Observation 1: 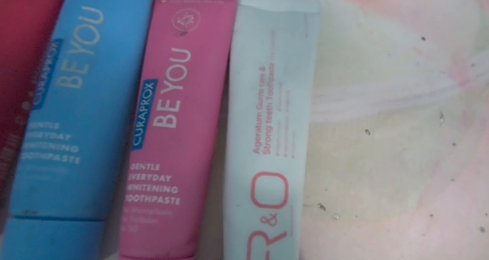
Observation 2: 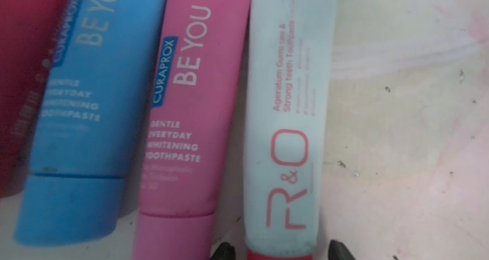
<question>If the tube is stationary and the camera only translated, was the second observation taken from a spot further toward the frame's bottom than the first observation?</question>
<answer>yes</answer>
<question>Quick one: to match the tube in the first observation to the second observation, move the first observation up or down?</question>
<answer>up</answer>
